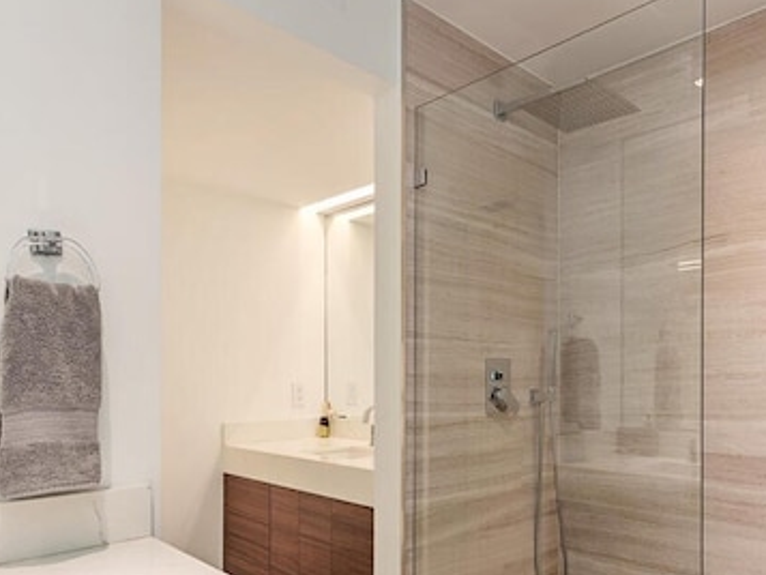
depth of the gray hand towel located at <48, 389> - 4.1 feet.
